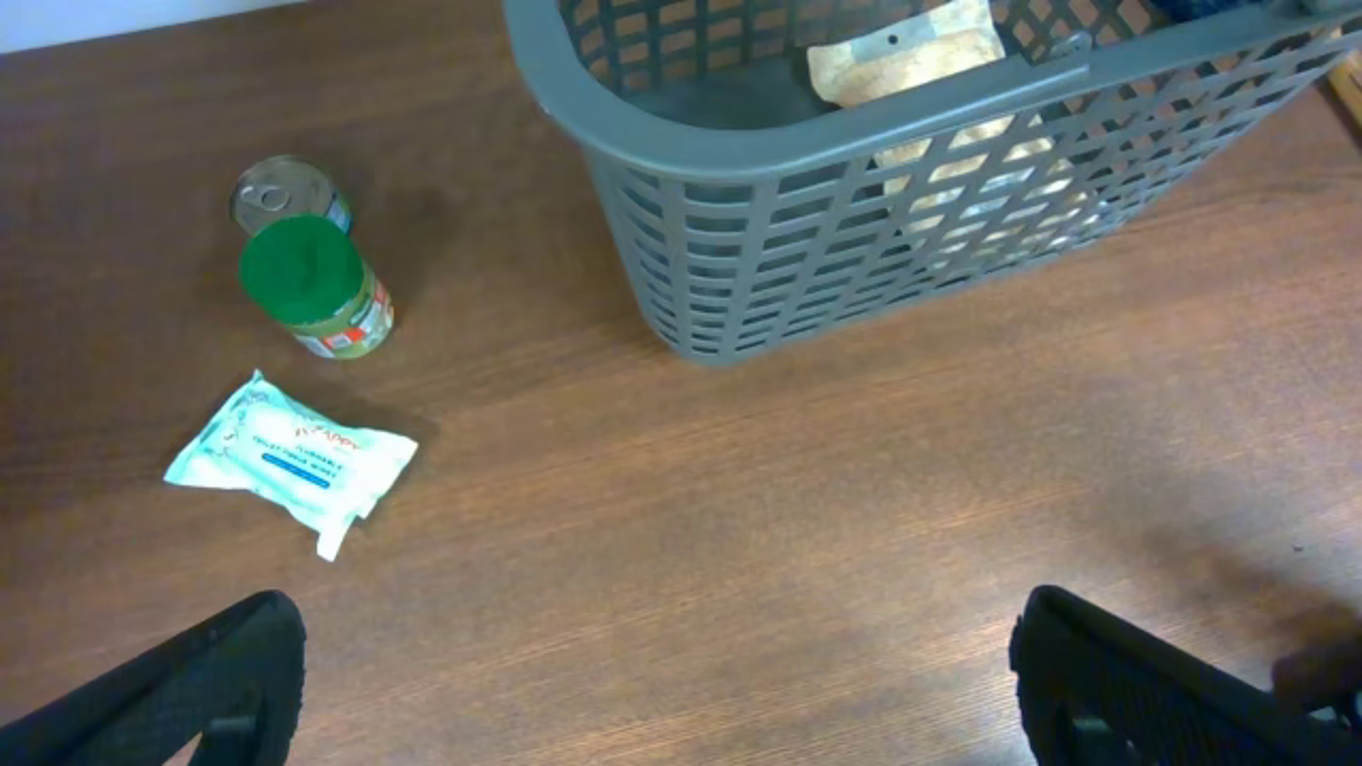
how far the container at (309,279) from the can at (286,190)
Tell me briefly.
About 125 mm apart.
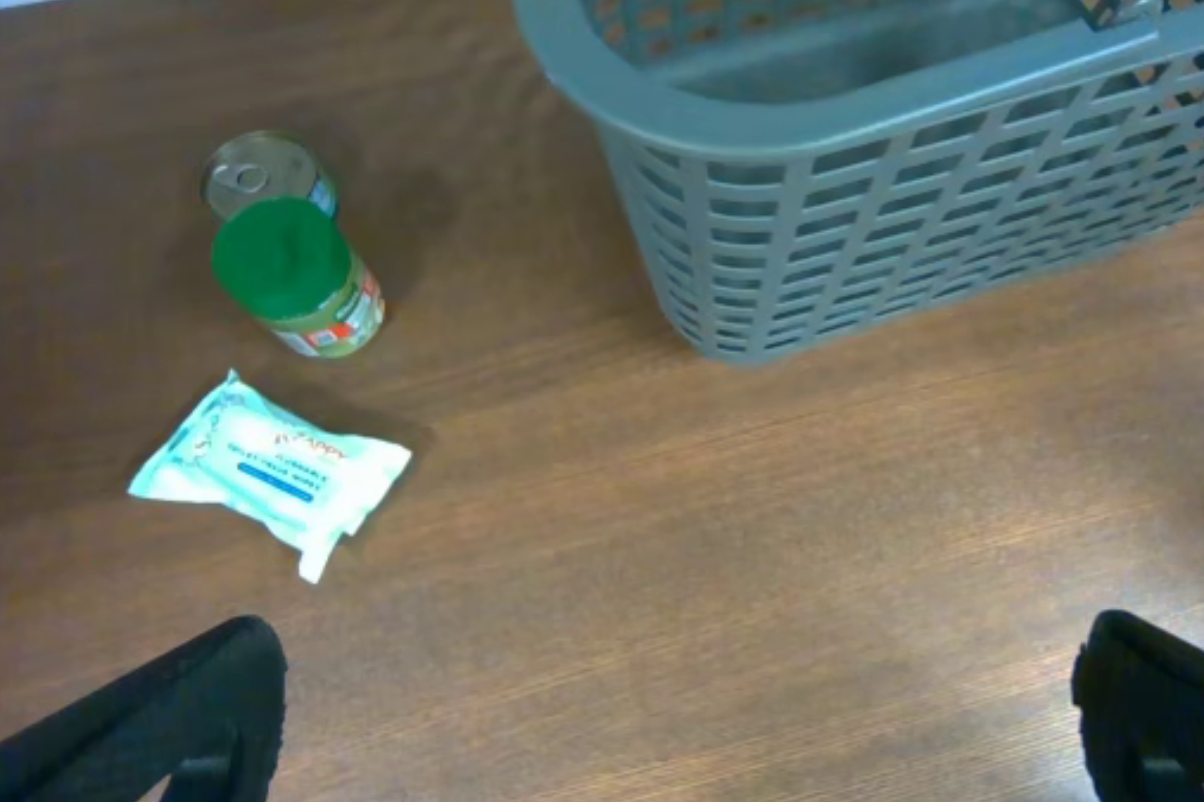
how far the can at (260,169) from the container at (290,269)
Tell me briefly.
About 127 mm apart.
